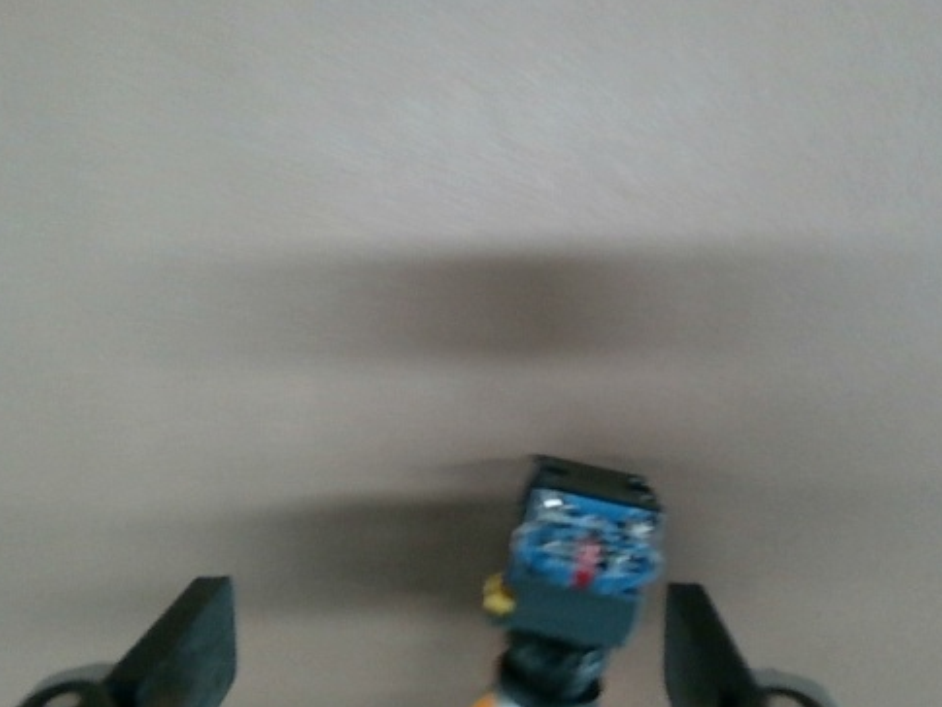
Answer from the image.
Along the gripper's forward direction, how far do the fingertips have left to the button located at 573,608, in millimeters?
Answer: About 23 millimeters.
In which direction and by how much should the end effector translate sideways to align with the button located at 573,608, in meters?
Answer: Right: 0.03 meters.
